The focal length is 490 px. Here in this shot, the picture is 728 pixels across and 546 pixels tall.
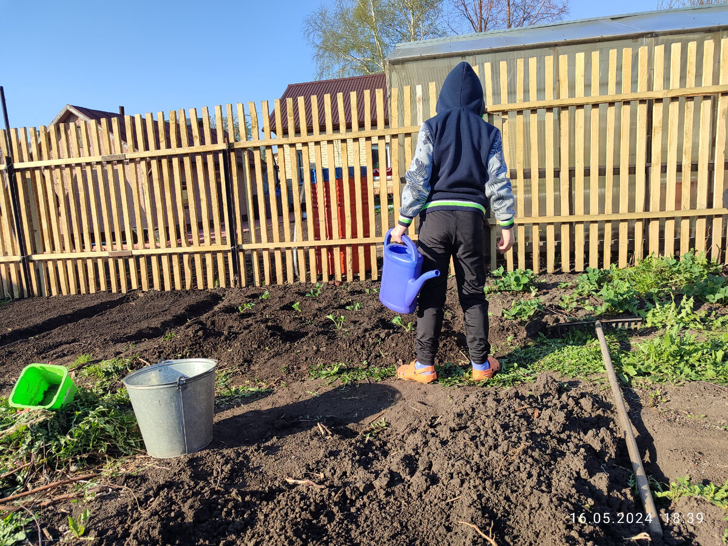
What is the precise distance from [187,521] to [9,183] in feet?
22.9

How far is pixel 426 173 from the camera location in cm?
307

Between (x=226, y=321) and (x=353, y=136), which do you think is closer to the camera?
(x=226, y=321)

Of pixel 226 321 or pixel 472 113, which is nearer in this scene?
pixel 472 113

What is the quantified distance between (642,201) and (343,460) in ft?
15.0

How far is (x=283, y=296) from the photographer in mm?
5496

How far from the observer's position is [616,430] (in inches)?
96.7

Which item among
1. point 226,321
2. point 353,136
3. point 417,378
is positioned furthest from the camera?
point 353,136

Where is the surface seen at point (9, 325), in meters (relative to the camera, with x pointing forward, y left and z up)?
(5.62, 4.07, -0.60)

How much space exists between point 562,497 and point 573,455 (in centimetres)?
34

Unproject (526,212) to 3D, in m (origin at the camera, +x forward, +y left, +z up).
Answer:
(6.69, -2.22, 0.82)

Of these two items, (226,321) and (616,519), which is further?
(226,321)

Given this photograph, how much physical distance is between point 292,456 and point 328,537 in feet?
2.09

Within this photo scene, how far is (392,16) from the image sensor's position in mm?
25234

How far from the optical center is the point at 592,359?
3.35m

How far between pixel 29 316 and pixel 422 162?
5.45m

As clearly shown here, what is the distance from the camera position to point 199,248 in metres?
6.32

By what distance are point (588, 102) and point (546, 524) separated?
15.2ft

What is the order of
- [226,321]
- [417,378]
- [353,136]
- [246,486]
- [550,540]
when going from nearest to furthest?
[550,540]
[246,486]
[417,378]
[226,321]
[353,136]

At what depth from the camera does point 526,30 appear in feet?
22.5

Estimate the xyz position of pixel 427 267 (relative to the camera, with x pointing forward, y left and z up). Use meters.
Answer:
(3.14, -0.41, 0.04)

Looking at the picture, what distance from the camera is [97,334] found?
16.2ft

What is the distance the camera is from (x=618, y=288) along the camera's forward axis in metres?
4.28
